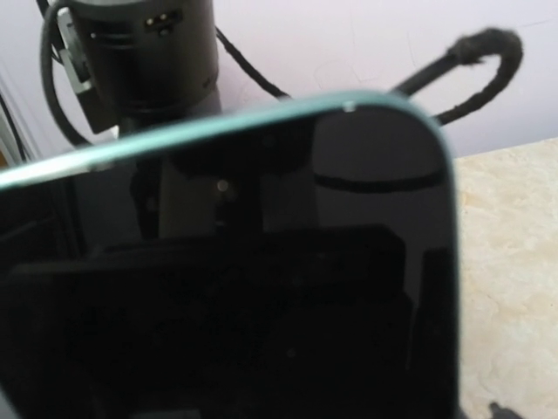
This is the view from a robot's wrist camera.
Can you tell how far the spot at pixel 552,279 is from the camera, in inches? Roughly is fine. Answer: 17 in
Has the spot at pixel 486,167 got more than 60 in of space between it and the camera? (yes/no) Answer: No
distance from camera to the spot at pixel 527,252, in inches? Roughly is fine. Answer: 19 in
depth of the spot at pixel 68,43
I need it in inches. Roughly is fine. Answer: 9 in
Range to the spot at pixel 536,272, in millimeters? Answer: 455 mm
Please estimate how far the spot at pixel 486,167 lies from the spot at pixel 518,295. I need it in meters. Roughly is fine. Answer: 0.24 m
